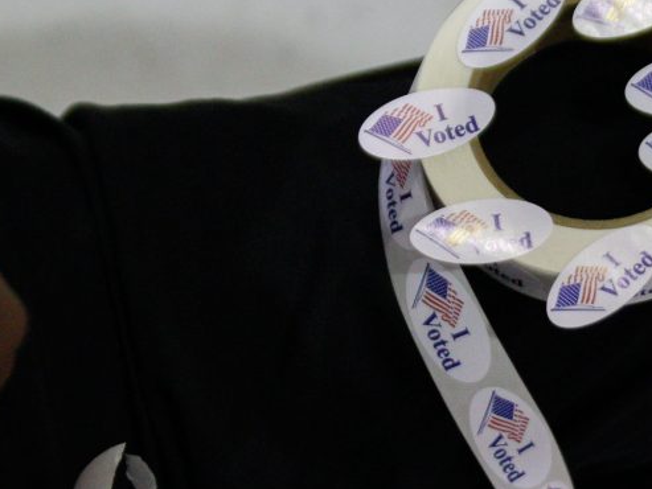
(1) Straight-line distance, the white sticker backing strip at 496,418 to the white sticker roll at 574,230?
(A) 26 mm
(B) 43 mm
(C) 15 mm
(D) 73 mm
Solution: (D) 73 mm
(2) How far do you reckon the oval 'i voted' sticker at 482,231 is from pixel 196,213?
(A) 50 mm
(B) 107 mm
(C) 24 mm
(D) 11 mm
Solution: (B) 107 mm
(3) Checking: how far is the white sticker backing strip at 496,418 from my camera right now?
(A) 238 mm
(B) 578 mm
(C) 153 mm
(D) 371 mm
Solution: (B) 578 mm
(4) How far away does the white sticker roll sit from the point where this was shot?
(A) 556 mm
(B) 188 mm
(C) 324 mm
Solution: (A) 556 mm
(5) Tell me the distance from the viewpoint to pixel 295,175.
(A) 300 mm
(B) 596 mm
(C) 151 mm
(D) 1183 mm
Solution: (B) 596 mm
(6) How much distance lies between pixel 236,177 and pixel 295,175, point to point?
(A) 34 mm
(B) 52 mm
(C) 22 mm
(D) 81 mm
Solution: (C) 22 mm
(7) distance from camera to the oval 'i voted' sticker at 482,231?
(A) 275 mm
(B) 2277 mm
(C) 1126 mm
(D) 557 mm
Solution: (D) 557 mm
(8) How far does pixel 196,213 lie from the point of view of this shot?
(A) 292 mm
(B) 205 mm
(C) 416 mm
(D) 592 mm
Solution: (D) 592 mm
